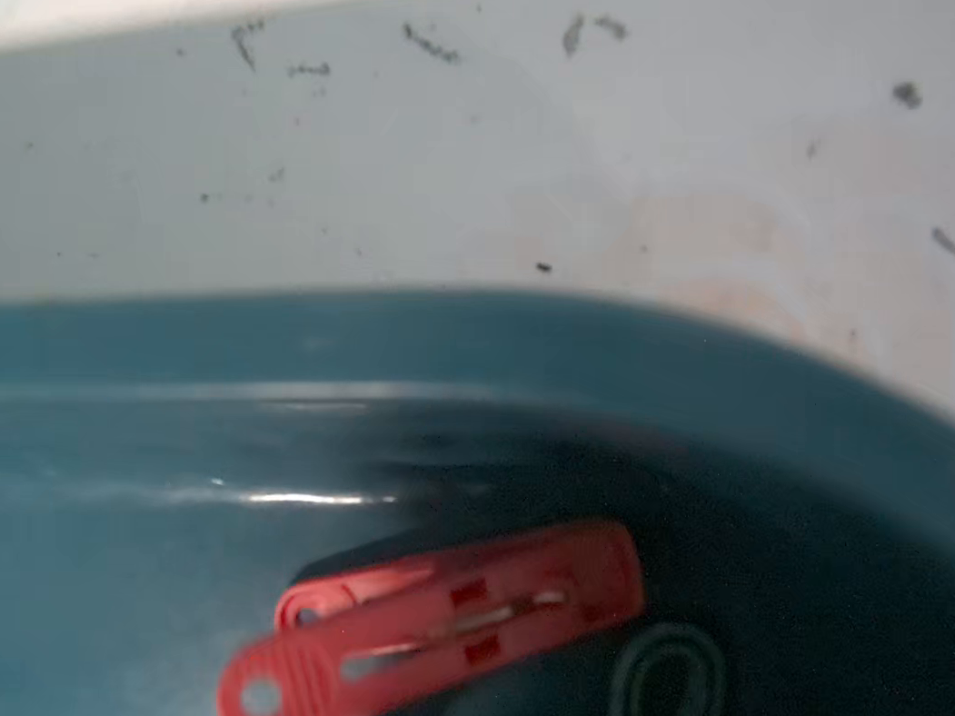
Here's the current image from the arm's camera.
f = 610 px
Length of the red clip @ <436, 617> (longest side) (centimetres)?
Approximately 7.2 centimetres.

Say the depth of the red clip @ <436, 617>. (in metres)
Around 0.093 metres.

